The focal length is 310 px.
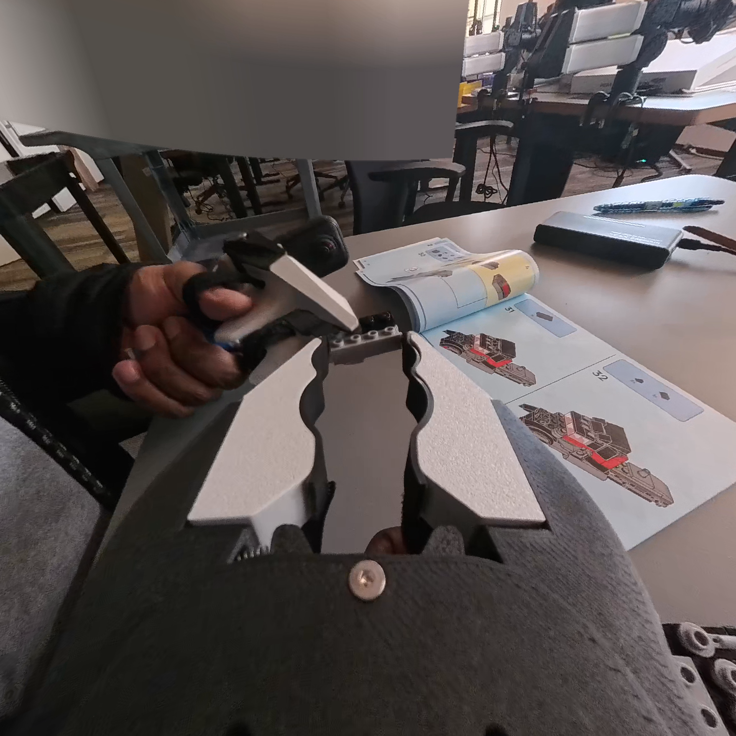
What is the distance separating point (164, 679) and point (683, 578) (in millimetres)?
205

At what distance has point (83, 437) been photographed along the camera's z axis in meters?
0.229

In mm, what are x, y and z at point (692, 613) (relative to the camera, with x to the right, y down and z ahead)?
(138, 105, 132)

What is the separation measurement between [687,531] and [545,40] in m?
1.204

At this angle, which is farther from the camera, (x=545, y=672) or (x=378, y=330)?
(x=378, y=330)

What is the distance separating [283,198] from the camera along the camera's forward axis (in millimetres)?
3525

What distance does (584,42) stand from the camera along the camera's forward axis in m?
0.814

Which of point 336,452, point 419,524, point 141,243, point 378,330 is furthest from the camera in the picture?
point 141,243

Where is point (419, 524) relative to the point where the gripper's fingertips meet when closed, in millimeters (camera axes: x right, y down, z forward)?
(29, 99, 14)

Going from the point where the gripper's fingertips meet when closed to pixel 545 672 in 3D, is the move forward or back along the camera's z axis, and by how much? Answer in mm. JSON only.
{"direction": "back", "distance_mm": 111}

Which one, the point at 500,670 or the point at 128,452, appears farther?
the point at 128,452

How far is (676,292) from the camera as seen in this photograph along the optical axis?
0.933 ft

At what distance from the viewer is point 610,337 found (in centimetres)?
25.3

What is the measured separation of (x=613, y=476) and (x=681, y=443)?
0.051m

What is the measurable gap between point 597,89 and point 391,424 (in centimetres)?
156.9

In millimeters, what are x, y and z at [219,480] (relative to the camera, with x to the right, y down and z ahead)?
(-34, 25, 70)

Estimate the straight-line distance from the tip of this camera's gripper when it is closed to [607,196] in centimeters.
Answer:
52.8

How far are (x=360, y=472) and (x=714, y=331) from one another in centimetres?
30.0

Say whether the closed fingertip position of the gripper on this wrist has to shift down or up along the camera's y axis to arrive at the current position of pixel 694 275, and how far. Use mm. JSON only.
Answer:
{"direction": "up", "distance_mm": 76}

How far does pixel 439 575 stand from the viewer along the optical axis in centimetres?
5.1

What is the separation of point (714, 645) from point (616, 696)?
9.6 centimetres

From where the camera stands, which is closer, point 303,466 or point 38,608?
point 303,466

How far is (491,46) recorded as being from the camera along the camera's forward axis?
4.075 feet

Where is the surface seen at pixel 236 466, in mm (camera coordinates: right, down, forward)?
(-31, 23, 73)

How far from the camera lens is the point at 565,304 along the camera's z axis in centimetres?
29.0

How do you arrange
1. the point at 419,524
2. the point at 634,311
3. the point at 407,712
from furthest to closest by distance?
the point at 634,311 > the point at 419,524 > the point at 407,712

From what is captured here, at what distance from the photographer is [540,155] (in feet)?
5.418
